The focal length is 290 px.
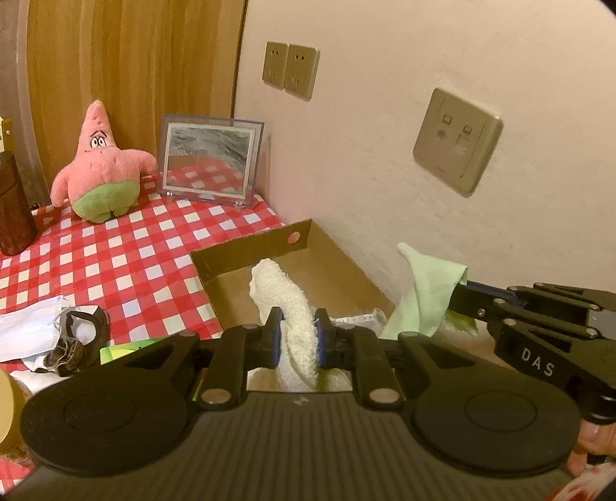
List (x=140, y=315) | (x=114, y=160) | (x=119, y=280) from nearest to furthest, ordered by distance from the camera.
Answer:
(x=140, y=315), (x=119, y=280), (x=114, y=160)

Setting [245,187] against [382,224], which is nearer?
[382,224]

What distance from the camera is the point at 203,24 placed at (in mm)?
468

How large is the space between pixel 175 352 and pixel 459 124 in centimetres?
29.4

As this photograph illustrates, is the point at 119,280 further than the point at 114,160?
No

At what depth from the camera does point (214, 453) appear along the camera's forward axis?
0.040m

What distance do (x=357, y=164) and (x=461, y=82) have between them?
0.188 metres

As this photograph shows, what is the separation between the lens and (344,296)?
44.6 cm

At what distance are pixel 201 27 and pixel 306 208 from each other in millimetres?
475

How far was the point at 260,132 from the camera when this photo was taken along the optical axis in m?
0.523

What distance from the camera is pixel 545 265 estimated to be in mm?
196

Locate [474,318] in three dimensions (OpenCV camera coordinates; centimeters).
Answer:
(10.8, 4.5, 15.0)

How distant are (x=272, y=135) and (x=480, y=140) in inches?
16.25

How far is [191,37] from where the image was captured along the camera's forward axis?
47.6cm

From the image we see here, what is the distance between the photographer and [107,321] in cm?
34.0

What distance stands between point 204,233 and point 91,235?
0.776 ft

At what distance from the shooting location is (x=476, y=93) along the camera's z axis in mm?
211

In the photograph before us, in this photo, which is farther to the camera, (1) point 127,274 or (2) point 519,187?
(1) point 127,274

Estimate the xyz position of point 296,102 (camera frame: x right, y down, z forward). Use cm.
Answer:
(-0.7, -24.5, 45.4)

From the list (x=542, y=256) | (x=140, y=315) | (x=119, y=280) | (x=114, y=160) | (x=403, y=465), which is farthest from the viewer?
(x=114, y=160)

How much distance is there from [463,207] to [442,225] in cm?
3.5

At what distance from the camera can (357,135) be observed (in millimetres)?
365

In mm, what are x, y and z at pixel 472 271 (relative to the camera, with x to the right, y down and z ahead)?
(188, 29, 272)
